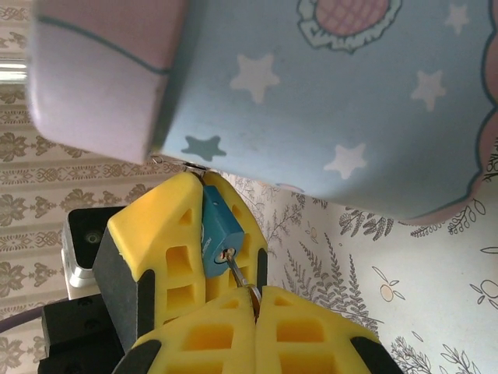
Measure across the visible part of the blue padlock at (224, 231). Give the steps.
Physical span ~ 1.5 cm
Edge pixels: (201, 231), (243, 231)
Apparent span = 243 - 201 = 42 px
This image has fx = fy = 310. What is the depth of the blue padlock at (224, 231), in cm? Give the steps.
Distance from the camera = focal length * physical span / apparent span = 310 * 1.5 / 42 = 11.1 cm
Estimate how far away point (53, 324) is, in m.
0.127
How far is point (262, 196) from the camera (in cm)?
31.6
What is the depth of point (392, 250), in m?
0.136
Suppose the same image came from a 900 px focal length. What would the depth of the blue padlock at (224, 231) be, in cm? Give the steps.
Distance from the camera = focal length * physical span / apparent span = 900 * 1.5 / 42 = 32.1 cm
